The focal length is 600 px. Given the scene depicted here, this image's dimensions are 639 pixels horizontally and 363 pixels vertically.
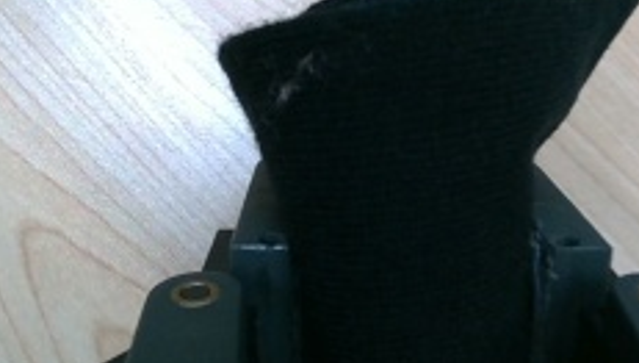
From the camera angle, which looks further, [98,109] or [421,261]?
[98,109]

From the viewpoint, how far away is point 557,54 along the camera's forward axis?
0.07m

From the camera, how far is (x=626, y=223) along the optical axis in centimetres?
15.6

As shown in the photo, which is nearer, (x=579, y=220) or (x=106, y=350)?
(x=579, y=220)

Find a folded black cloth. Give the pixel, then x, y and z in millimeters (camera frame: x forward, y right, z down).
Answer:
(432, 170), at (68, 13, -1)

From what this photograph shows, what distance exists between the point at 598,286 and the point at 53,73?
12.8 centimetres

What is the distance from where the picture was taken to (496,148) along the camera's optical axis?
69 mm

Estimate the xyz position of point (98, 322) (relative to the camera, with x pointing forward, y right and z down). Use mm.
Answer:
(132, -47, 30)

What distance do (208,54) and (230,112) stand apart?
0.02 m

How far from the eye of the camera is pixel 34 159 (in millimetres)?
139

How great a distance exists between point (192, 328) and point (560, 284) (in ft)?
0.15

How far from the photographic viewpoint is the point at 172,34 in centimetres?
15.3

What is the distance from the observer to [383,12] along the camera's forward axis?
0.06 meters

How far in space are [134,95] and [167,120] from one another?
10 mm

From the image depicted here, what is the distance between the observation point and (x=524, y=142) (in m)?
0.07

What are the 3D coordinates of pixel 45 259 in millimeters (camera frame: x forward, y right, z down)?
(134, -60, 17)

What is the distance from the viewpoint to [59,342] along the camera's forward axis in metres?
0.13

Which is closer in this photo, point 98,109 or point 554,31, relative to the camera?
point 554,31
